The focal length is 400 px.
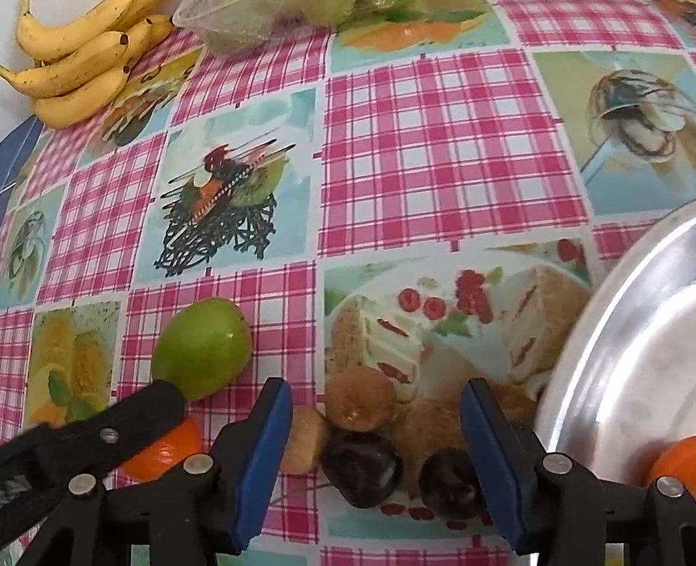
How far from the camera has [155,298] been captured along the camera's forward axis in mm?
208

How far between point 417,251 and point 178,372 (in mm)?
113

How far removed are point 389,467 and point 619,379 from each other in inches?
3.58

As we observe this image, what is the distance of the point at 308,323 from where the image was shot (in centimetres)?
17.4

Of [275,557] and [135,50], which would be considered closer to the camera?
[275,557]

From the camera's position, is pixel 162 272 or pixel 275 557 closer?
pixel 275 557

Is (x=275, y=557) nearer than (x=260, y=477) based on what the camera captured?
No

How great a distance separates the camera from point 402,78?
8.34 inches

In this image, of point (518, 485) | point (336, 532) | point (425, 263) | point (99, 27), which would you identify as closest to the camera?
point (518, 485)

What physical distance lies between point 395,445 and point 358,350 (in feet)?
0.145

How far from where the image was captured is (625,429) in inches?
4.59

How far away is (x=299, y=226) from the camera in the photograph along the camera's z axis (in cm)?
19.5

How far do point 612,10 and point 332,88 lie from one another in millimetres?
214

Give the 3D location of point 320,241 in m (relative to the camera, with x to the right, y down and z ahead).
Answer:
(-0.013, -0.019, 0.187)

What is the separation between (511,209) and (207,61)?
0.935 ft

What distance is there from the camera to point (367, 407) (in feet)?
0.438

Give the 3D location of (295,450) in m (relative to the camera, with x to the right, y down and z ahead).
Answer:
(-0.019, 0.060, 0.134)

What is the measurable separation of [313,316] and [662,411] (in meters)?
0.152

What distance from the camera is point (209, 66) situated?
29.0cm

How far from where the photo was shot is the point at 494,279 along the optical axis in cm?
15.6

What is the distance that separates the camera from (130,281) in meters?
0.220

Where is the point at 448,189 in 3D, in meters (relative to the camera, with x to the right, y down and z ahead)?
(0.046, -0.043, 0.179)

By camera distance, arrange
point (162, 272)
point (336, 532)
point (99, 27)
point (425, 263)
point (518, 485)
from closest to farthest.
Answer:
point (518, 485) → point (336, 532) → point (425, 263) → point (162, 272) → point (99, 27)
